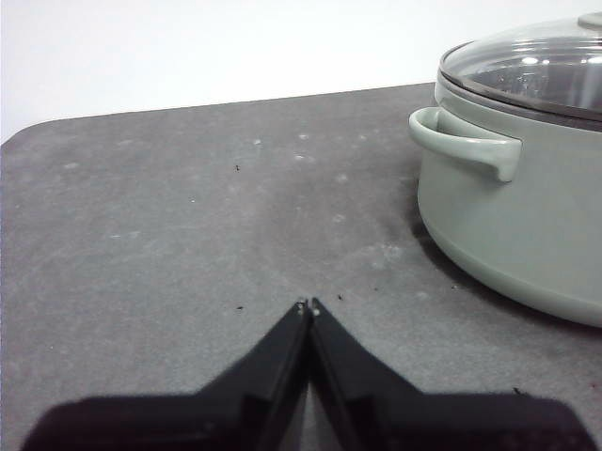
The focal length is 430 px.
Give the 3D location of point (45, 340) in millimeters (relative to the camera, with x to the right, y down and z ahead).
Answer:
(-179, 78, 293)

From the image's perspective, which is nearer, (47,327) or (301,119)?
(47,327)

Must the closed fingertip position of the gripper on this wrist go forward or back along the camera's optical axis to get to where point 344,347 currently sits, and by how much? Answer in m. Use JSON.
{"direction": "back", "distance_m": 0.036}

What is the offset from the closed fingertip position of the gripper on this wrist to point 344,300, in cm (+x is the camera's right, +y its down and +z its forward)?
(2.7, 2.7, 17.8)

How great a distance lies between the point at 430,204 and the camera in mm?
322

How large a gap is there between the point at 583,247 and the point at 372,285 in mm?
140

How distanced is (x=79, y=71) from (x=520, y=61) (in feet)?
2.164

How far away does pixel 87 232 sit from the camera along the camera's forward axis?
0.410 m

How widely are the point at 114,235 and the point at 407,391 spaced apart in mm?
381

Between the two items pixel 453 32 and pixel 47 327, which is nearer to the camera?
pixel 47 327

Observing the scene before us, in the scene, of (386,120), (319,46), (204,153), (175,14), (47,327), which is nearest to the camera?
(47,327)

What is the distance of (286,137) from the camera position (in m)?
0.597

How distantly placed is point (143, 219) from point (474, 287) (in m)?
0.311

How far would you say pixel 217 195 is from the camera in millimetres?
458

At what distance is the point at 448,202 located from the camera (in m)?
0.292

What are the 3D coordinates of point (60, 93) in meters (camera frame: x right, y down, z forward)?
(-0.410, -0.221, 0.713)

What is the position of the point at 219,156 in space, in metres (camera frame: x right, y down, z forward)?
(-0.114, -0.090, 0.551)

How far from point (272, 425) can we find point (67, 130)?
74.2 cm

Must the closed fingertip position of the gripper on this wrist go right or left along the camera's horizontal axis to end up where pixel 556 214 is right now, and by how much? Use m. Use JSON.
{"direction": "right", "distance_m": 0.132}

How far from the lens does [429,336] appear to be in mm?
276

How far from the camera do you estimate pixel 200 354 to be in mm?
275

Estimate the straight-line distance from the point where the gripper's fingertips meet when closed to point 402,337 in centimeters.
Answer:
16.3

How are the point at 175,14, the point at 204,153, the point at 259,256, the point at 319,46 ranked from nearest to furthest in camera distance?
the point at 259,256
the point at 204,153
the point at 175,14
the point at 319,46

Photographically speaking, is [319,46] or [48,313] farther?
[319,46]

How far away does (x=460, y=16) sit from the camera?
2.466ft

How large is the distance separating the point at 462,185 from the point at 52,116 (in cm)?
71.9

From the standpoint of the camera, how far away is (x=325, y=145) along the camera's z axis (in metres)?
0.564
